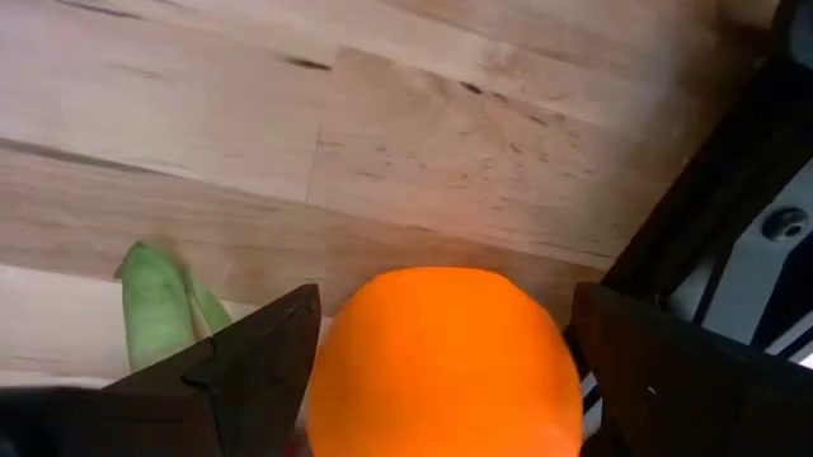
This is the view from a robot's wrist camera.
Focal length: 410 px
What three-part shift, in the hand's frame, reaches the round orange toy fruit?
left: 0.3 cm, then down: 1.2 cm, then back: 1.8 cm
